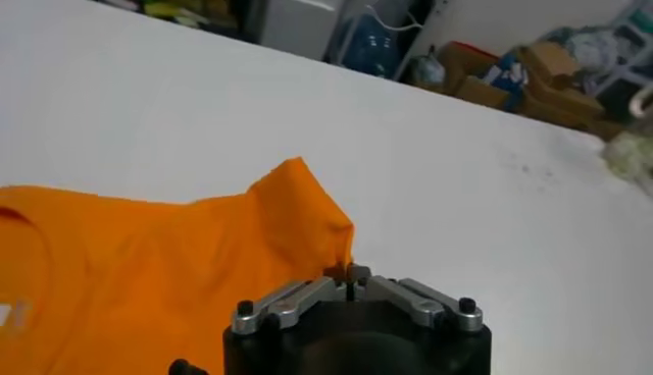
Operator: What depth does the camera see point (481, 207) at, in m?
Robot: 0.465 metres from the camera.
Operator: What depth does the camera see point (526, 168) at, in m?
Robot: 0.568 metres from the camera.
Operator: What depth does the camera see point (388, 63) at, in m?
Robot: 1.681 metres from the camera.
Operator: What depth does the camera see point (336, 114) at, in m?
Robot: 0.465 metres from the camera.
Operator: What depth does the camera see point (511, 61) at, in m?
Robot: 1.918 metres from the camera.
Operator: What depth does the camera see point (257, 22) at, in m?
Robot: 1.538 metres from the camera.
